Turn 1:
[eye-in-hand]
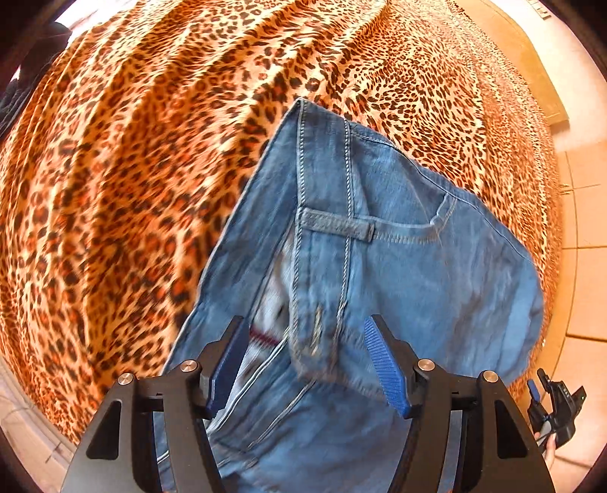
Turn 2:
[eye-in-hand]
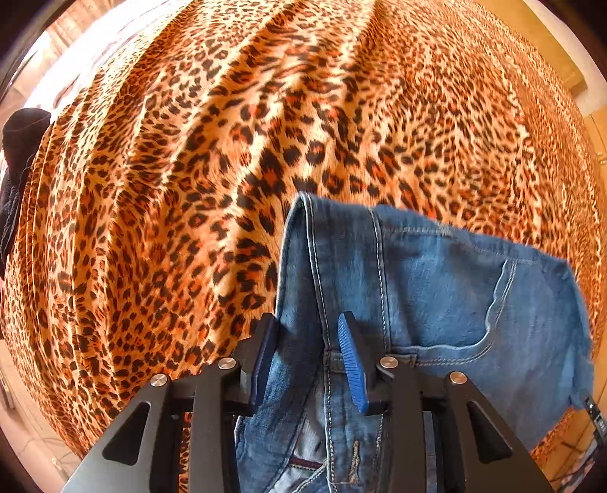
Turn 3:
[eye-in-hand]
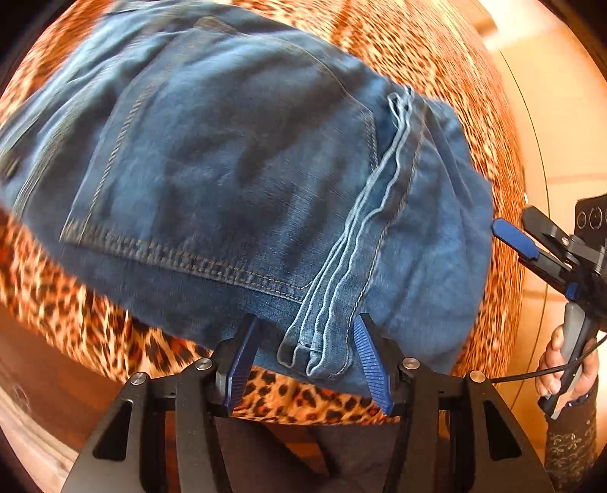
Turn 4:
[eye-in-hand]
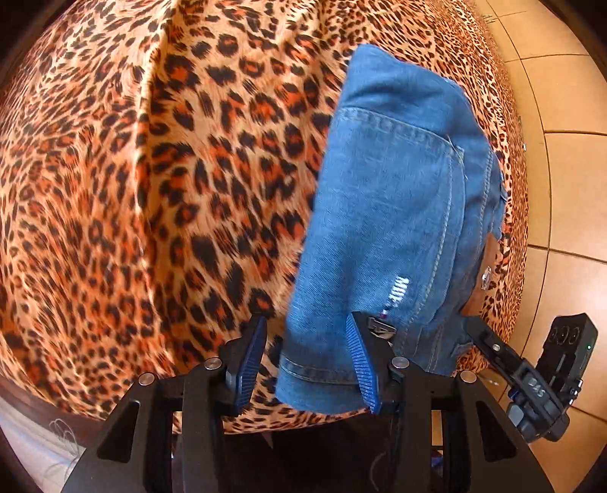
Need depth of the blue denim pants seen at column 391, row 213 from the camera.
11.6 centimetres

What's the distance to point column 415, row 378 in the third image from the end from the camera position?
6.4 centimetres

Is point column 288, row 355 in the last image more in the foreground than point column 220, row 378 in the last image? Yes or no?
No

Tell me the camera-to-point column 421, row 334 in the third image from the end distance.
12.5 centimetres

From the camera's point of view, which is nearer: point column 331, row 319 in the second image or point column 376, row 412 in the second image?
Point column 376, row 412 in the second image

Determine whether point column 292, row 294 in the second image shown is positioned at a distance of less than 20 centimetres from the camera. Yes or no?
Yes

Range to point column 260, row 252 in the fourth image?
12.5 centimetres

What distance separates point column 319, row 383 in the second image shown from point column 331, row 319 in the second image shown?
3.9 centimetres

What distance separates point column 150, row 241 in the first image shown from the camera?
19.1 centimetres

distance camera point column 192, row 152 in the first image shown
20.6 centimetres

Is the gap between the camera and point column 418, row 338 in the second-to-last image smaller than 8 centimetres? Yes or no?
No

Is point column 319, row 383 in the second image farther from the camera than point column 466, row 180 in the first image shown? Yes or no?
No

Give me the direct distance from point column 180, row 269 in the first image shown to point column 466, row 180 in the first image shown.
42.4 centimetres

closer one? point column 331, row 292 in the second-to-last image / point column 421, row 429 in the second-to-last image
Point column 421, row 429 in the second-to-last image

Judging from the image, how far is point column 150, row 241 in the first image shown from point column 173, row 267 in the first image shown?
3.8 centimetres

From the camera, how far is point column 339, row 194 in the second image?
16.8 centimetres

